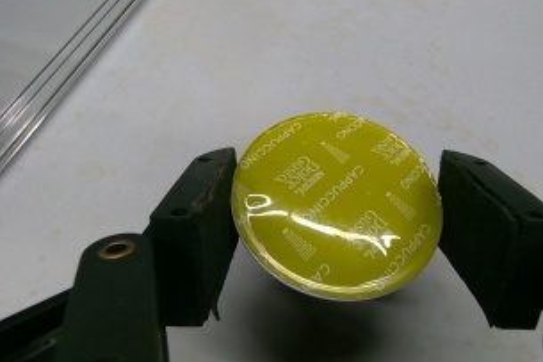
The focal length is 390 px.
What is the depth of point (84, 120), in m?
0.15
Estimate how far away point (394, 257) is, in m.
0.08
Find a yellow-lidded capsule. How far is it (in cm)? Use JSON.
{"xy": [337, 204], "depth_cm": 8.7}
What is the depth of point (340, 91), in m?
0.17
